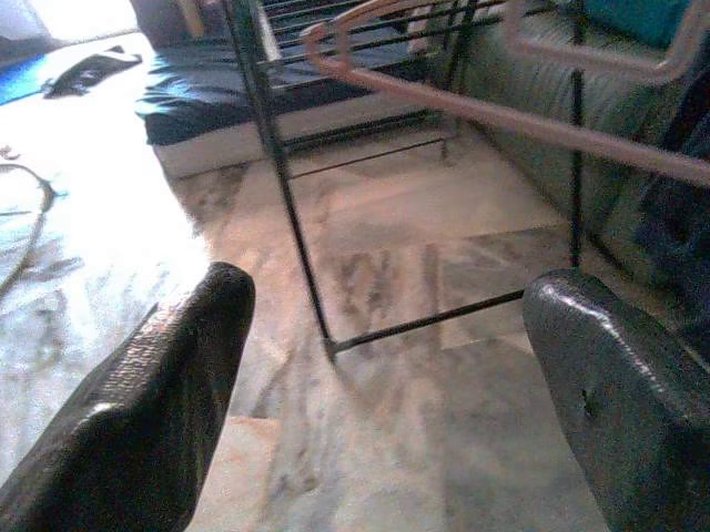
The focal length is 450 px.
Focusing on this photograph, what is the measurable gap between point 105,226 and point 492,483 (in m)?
1.17

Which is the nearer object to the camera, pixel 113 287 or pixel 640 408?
pixel 640 408

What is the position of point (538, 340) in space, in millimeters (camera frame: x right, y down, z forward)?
(38, 16, 94)

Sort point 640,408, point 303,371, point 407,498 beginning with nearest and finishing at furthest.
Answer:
point 640,408, point 407,498, point 303,371

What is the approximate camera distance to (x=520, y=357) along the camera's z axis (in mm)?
886

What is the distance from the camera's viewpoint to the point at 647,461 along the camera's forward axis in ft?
0.20

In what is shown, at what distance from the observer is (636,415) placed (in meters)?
0.06

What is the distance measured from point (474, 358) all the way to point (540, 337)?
0.84 m

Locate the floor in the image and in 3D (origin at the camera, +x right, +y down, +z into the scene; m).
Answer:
(444, 442), at (0.150, 0.313, 0.788)

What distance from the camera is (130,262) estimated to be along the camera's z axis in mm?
1164

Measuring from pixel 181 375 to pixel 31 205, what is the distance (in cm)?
159.7

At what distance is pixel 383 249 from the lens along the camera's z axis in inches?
43.83

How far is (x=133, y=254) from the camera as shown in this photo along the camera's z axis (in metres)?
1.18

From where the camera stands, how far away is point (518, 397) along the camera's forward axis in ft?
2.73

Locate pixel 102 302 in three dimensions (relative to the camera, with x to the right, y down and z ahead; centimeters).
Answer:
(-61.2, 9.1, 107.6)

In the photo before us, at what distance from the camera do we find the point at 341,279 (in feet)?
3.47

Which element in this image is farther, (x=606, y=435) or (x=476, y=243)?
(x=476, y=243)

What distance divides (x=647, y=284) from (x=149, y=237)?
120.8cm
